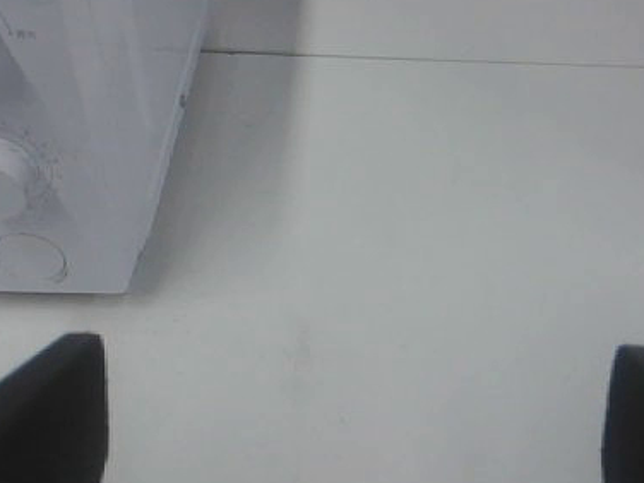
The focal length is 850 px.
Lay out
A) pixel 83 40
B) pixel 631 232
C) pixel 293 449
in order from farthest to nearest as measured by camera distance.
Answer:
pixel 631 232 > pixel 293 449 > pixel 83 40

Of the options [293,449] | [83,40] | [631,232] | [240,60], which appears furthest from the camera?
[240,60]

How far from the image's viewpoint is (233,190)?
1.758ft

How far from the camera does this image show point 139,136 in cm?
45.5

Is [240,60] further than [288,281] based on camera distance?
Yes

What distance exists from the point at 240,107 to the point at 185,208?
10.2 centimetres

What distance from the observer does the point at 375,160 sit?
1.824 feet

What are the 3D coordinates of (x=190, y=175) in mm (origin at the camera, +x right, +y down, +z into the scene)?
(-83, -42, 545)

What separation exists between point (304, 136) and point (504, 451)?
250 millimetres

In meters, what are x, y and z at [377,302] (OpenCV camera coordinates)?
(0.031, 0.034, 0.479)

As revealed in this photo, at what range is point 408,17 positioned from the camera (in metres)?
0.666

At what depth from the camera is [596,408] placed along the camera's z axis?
0.435 meters

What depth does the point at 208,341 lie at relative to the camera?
461 mm

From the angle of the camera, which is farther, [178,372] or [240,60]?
[240,60]

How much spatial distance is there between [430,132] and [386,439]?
9.08 inches

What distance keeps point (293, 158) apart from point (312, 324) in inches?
5.23

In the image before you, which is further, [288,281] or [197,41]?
[197,41]

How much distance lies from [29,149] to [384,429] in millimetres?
212

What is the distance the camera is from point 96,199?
0.407 metres

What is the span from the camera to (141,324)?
468mm

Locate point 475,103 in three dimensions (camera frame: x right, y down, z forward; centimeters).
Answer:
(10.9, -9.8, 59.7)

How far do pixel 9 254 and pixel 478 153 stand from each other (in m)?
0.294

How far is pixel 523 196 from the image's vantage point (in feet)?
1.760
